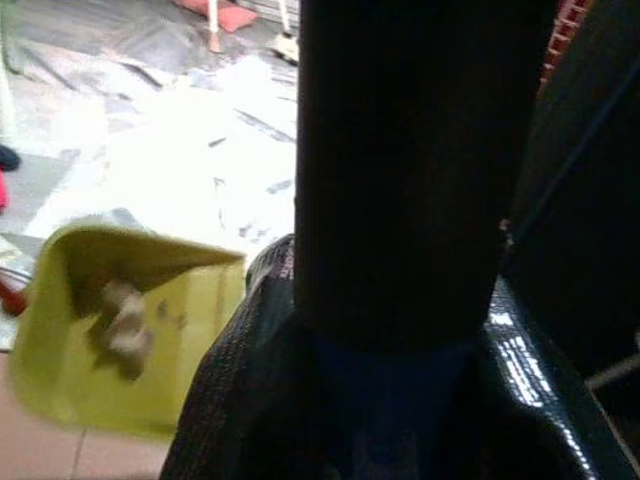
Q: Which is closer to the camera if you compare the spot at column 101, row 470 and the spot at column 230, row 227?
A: spot at column 101, row 470
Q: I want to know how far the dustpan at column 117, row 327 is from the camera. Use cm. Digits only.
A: 60.9
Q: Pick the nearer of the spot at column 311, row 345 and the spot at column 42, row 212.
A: spot at column 311, row 345
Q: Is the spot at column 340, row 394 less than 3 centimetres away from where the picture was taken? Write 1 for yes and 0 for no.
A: 0
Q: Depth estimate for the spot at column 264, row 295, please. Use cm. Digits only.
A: 6.8
